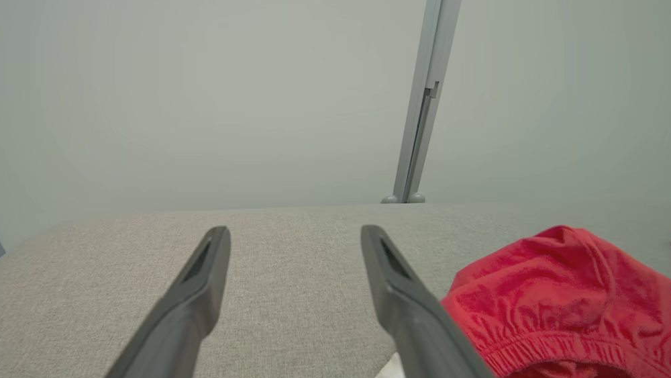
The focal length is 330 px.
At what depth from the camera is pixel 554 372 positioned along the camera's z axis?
21.0 centimetres

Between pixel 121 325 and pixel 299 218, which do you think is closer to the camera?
pixel 121 325

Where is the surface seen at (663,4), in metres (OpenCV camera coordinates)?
(0.704, -0.397, 0.734)

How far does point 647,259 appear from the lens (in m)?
0.41

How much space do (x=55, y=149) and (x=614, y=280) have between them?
2.825 feet

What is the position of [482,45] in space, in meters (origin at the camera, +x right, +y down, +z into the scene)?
(0.303, -0.296, 0.715)

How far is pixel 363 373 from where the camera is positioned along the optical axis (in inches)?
9.39

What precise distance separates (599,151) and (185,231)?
98.9cm

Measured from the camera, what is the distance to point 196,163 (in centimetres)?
70.0

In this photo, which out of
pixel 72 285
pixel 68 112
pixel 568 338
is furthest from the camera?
pixel 68 112

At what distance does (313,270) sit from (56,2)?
25.21 inches

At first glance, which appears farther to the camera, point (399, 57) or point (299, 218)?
point (399, 57)

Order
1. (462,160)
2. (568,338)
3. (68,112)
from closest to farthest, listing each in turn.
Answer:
(568,338), (68,112), (462,160)

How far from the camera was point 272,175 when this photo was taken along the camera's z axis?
29.44 inches

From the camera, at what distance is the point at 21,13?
512mm

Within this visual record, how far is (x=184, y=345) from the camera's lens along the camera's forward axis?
0.07 meters

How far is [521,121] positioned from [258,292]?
29.73 inches

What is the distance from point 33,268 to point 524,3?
0.91 metres

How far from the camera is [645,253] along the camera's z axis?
16.73 inches

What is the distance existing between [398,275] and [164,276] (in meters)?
0.30

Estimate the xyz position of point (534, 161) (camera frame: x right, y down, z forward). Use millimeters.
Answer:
(491, -67, 867)

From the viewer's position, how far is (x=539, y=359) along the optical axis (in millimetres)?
203
